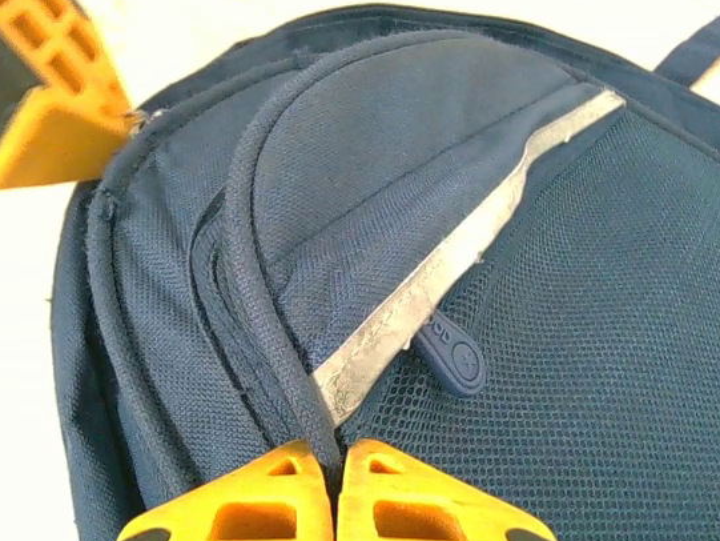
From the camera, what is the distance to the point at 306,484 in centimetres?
7.4

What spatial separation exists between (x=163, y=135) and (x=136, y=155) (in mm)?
11

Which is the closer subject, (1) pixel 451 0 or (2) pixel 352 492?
(2) pixel 352 492

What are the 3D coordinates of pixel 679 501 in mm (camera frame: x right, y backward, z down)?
(90, -150, 65)

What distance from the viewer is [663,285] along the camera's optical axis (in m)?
0.188

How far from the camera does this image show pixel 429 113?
16.4 cm

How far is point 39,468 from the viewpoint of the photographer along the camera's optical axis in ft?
0.731

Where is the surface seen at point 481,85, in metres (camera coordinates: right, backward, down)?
(0.042, -0.184, -0.064)

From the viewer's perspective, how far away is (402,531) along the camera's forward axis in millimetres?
73

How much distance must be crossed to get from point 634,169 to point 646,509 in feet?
0.427

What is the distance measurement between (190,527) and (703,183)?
0.241m

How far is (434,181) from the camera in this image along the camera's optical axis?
0.151 m

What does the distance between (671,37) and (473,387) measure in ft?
1.114

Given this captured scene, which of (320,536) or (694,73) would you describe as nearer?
(320,536)

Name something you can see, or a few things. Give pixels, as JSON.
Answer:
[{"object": "mesh panel", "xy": [606, 336]}]

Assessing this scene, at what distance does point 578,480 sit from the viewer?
14.1cm

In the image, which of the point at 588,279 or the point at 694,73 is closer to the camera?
the point at 588,279

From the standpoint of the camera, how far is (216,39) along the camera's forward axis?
0.363 meters
